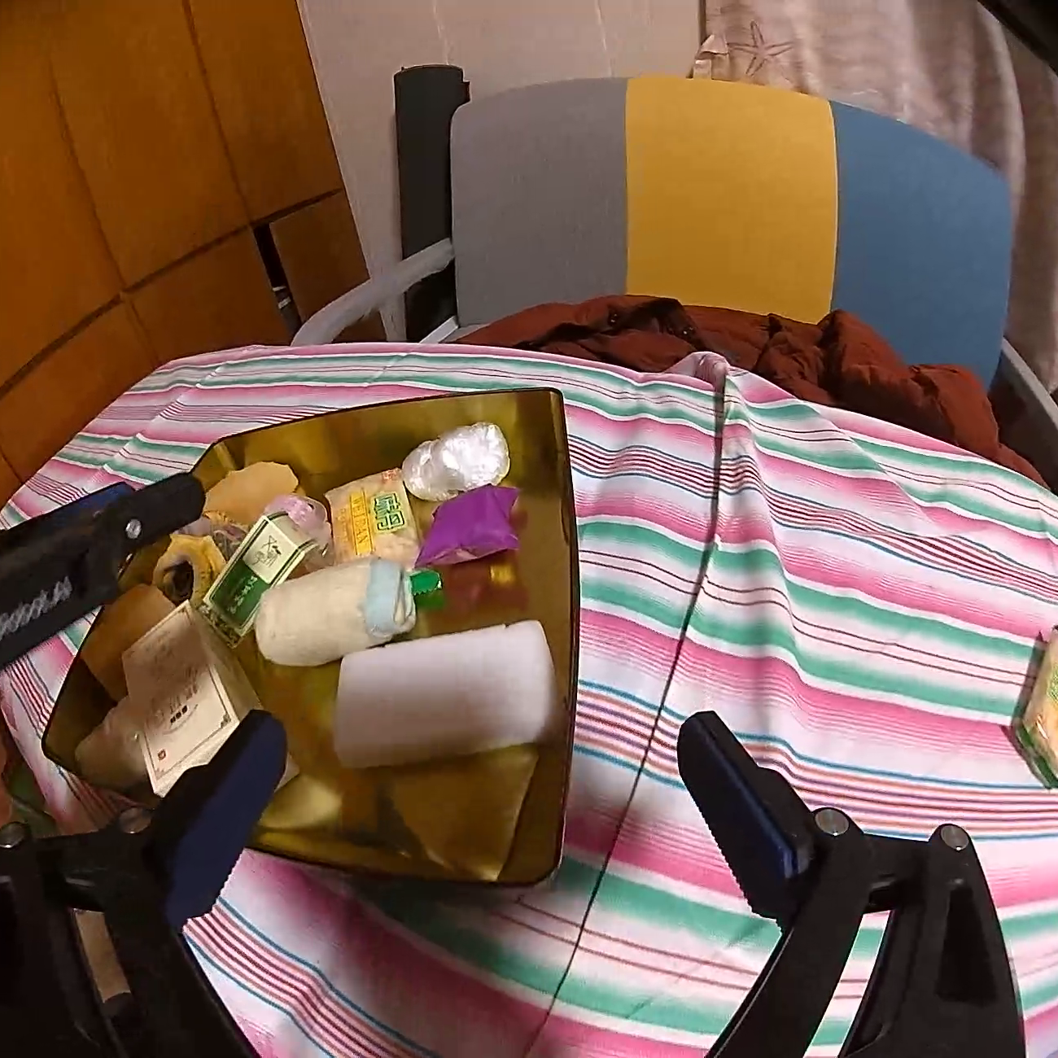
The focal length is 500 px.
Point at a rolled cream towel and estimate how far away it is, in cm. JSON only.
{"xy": [329, 611], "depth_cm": 21.8}
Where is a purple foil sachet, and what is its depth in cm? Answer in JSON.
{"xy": [471, 526], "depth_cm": 26.5}
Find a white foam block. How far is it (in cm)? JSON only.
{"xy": [447, 692], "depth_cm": 20.4}
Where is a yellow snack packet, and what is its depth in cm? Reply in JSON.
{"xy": [373, 513], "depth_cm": 29.6}
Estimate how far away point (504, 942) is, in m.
0.15
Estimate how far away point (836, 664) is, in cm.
20.9
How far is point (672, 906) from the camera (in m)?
0.15
